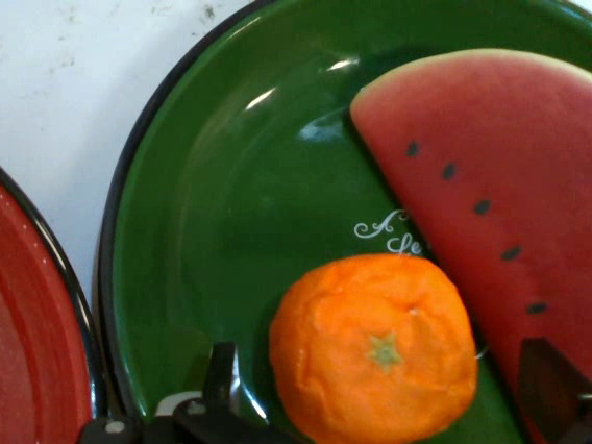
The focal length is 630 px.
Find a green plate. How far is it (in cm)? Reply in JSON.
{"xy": [248, 185], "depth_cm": 23.1}
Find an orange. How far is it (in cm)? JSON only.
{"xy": [373, 356], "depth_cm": 17.5}
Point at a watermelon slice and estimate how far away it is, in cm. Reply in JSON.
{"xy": [477, 134], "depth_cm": 21.4}
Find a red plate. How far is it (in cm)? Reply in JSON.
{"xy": [14, 386], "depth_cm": 20.1}
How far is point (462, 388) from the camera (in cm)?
17.7
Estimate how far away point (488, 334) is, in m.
0.221
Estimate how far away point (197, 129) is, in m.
0.221
